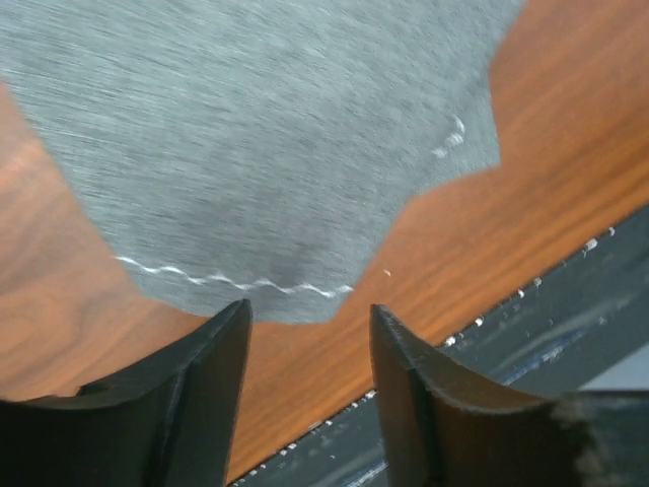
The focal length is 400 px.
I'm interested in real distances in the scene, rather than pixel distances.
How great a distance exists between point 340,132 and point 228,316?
0.121 metres

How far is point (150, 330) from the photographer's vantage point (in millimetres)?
228

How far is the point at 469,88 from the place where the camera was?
0.211 m

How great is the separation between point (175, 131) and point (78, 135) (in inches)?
1.74

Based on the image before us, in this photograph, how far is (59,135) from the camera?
18.3 cm

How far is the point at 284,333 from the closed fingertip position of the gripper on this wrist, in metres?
0.104

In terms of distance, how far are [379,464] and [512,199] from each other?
0.713ft

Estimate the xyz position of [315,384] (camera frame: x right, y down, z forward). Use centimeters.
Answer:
(-1.0, 9.2, 26.5)

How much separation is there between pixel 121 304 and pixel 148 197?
0.065m

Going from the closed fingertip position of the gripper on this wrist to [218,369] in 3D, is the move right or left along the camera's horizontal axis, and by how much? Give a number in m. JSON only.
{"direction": "left", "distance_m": 0.021}

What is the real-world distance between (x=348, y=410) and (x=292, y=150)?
0.182 metres

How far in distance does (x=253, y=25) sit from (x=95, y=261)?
14.3 centimetres

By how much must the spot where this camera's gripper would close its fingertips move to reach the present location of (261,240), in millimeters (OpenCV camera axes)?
(-31, -28, 72)

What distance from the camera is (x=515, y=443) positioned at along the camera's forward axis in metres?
0.043

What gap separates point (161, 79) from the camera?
0.182 m

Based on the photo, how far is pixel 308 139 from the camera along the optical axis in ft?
0.673

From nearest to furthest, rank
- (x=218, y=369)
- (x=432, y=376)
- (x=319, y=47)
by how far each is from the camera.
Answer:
1. (x=432, y=376)
2. (x=218, y=369)
3. (x=319, y=47)

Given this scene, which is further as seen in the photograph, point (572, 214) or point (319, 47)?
point (572, 214)

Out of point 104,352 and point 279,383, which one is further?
point 279,383

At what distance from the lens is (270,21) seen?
182mm

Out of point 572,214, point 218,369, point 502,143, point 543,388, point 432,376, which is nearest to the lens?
point 432,376

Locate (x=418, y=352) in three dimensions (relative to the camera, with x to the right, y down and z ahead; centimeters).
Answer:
(2.1, 2.6, 9.6)

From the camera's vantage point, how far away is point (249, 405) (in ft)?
0.856

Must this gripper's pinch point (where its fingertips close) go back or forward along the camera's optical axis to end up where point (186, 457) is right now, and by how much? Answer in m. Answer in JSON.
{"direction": "back", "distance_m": 0.068}

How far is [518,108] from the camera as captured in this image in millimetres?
220

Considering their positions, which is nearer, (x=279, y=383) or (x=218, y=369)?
(x=218, y=369)

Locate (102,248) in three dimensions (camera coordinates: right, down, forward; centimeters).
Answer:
(-12.0, 0.1, 20.5)
